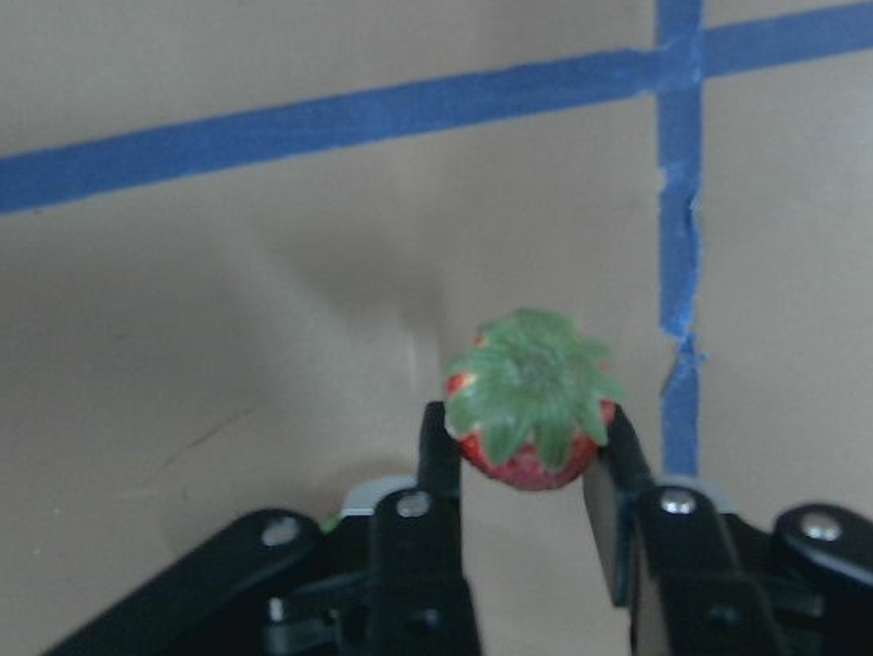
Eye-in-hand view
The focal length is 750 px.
gripper aperture needed for the strawberry, in inches? No need to be exact.
1 inch
How far off is the strawberry from whoever took this picture?
A. 5 inches B. 11 inches
A.
